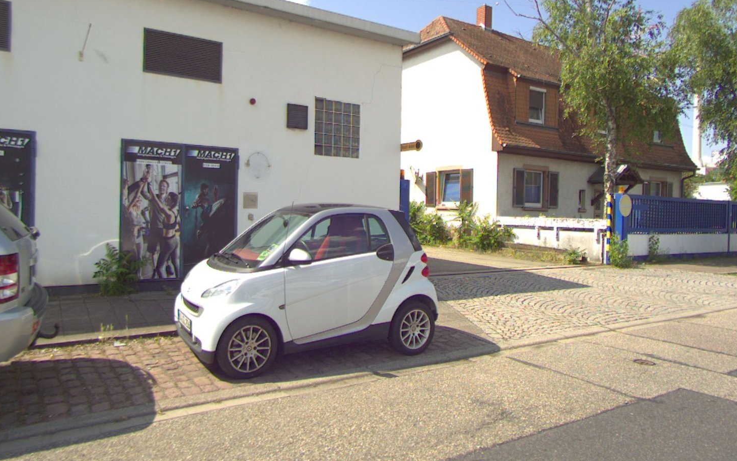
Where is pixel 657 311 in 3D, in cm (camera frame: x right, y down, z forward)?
(441, 119, 816)

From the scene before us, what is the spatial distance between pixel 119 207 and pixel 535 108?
16.9 meters

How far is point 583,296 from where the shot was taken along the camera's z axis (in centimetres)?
902

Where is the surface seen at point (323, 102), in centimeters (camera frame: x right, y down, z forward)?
(-85, -230, 921)

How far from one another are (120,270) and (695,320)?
8329mm

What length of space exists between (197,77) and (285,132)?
67.9 inches

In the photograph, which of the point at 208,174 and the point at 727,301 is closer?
the point at 208,174

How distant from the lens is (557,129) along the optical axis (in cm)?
2032

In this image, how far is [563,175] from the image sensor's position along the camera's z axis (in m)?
20.8

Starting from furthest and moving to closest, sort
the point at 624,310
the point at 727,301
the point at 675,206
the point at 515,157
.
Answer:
1. the point at 515,157
2. the point at 675,206
3. the point at 727,301
4. the point at 624,310

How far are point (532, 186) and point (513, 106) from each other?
10.4ft

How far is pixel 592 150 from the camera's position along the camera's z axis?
2081cm

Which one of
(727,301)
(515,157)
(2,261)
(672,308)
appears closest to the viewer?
(2,261)

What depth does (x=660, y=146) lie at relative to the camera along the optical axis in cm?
2471

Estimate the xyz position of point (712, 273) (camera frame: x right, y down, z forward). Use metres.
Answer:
(8.15, 0.97, 12.71)

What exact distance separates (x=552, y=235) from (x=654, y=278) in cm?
507

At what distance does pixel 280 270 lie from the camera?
15.3 ft

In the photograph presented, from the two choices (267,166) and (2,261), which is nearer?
(2,261)

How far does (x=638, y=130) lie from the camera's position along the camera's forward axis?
15.9m

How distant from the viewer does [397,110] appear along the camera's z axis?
10.1m

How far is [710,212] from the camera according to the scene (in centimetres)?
1820

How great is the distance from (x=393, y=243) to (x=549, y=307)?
12.3 feet

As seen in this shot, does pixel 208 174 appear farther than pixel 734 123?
No
